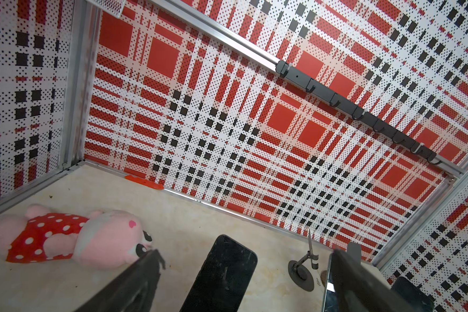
Prompt: Suppose each object is pasted where the other one was. Is the phone now to the right or left of the pink plush toy?
Response: left

Prompt: Which direction, left or right as seen in the image, should the pink plush toy be nudged to get it closer to the phone?
Response: right

